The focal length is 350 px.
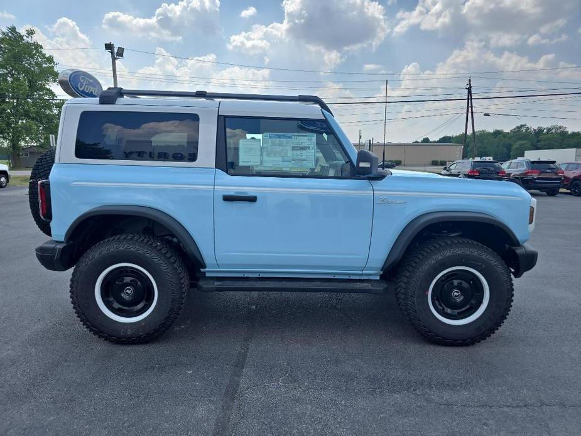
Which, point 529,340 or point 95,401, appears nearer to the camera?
point 95,401

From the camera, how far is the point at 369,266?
125 inches

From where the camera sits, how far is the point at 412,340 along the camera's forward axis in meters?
3.24

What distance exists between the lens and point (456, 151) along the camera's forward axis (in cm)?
6806

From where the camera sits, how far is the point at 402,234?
3.06 m

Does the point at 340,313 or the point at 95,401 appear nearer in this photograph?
the point at 95,401

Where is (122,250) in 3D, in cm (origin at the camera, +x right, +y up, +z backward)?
(-143, -28, -297)

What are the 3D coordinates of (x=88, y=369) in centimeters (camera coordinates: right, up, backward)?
(-157, -118, -274)

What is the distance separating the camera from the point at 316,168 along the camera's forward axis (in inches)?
123

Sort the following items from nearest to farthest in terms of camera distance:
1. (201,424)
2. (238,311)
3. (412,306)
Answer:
(201,424) → (412,306) → (238,311)

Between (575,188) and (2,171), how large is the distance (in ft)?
92.3

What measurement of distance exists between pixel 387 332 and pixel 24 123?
44206 mm

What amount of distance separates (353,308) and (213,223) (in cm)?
194

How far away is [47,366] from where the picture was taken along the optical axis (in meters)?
2.77

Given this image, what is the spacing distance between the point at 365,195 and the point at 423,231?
2.57ft

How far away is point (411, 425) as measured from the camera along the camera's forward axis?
7.15 ft

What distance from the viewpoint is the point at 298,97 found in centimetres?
338

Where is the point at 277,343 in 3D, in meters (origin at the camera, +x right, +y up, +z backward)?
(-0.12, -1.13, -3.15)

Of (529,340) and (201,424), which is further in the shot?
(529,340)

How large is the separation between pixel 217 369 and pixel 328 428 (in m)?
1.01

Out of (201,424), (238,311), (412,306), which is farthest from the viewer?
(238,311)

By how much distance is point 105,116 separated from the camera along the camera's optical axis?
3.06 meters

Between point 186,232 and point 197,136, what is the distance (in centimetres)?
84
